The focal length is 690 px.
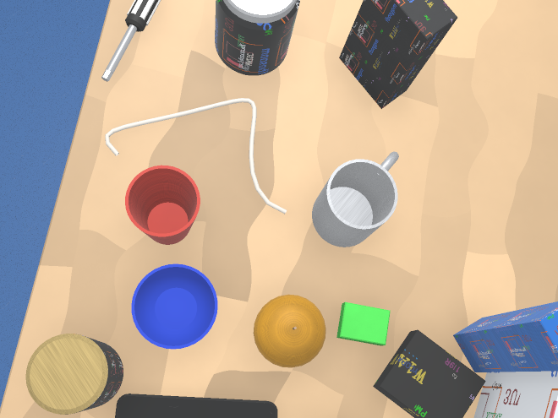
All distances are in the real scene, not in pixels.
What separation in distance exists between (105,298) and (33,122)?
1135mm

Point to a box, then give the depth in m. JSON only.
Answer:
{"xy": [395, 33], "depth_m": 0.666}

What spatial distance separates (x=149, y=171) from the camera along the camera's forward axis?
2.126 feet

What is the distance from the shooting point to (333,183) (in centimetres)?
73.0

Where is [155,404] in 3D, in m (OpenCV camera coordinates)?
(-0.123, 0.193, 0.680)

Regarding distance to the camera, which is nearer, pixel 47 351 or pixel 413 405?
pixel 47 351

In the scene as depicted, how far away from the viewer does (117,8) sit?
0.786m

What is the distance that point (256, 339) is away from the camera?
672 millimetres

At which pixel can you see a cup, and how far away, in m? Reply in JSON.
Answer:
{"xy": [163, 203], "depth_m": 0.733}

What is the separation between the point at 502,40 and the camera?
32.64 inches

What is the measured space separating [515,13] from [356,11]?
200 millimetres

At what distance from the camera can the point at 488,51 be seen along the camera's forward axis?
824 millimetres

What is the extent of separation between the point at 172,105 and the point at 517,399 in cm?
47.0

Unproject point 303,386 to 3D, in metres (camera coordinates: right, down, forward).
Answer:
(0.026, 0.184, 0.707)

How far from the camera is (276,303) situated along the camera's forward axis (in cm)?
67.0

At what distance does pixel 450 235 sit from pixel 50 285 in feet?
1.415

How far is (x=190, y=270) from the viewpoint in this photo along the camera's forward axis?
0.696 m
